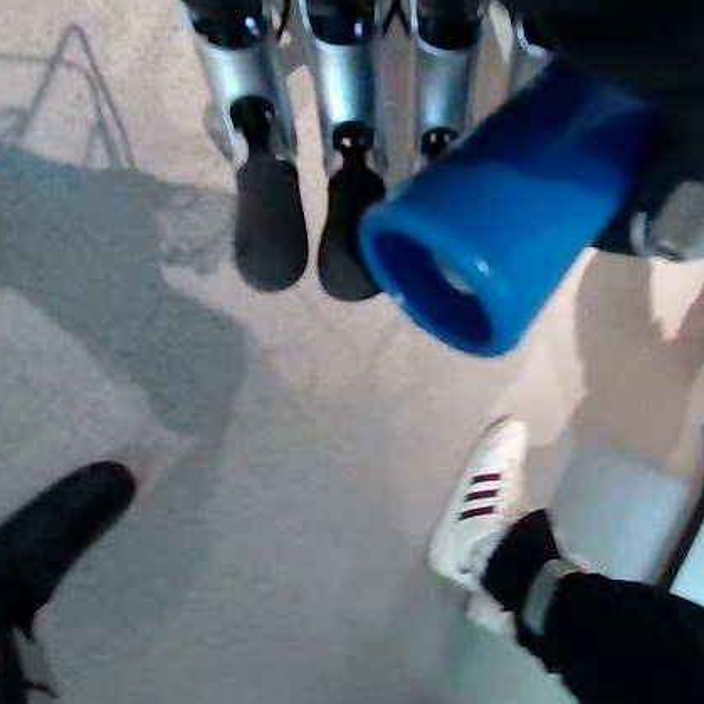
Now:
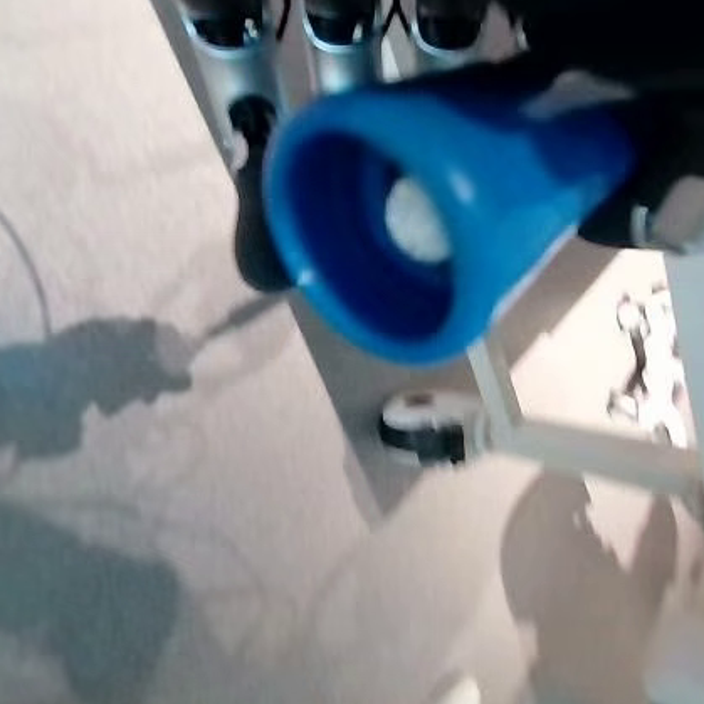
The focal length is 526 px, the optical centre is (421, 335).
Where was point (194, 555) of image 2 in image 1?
[248, 312]
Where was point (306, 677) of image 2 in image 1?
[370, 418]
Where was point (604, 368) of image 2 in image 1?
hidden
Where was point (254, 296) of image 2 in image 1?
hidden
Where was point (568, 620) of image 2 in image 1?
[612, 375]
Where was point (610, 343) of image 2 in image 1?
hidden
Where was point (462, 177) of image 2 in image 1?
moved
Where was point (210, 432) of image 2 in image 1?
hidden
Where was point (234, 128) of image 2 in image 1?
on the gripper
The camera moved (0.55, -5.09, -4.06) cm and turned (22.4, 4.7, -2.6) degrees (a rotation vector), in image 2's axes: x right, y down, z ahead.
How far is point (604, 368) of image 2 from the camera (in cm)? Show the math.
Match in image 1: hidden, so can't triangulate
Depth by eye ≈ 114.3 cm
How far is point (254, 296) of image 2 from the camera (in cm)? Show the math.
Match in image 1: hidden, so can't triangulate
Depth by eye ≈ 58.5 cm
